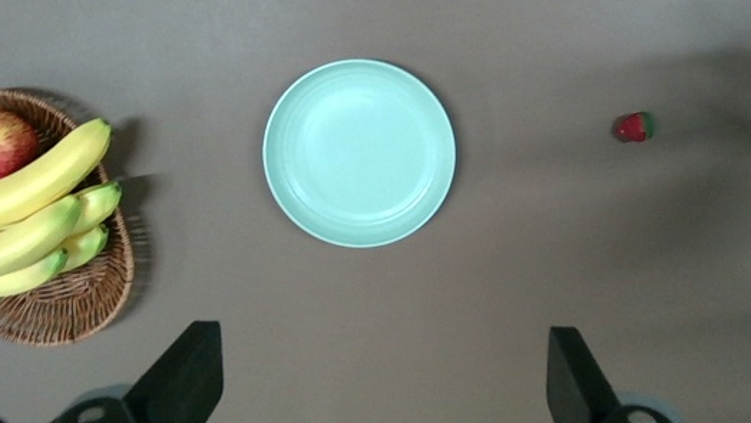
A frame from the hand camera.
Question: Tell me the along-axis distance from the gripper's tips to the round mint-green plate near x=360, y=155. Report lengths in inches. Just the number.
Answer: 17

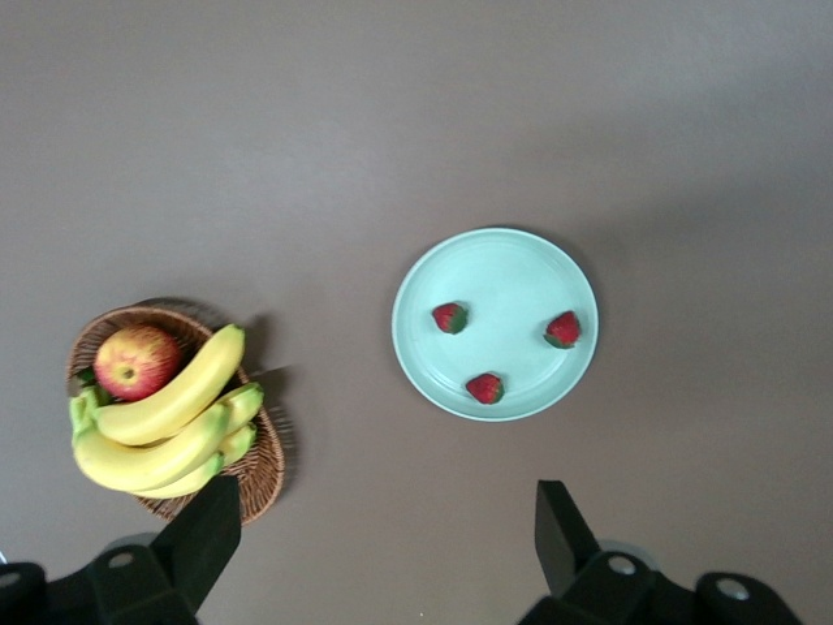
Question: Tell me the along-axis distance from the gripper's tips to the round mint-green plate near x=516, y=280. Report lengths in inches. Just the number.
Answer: 13

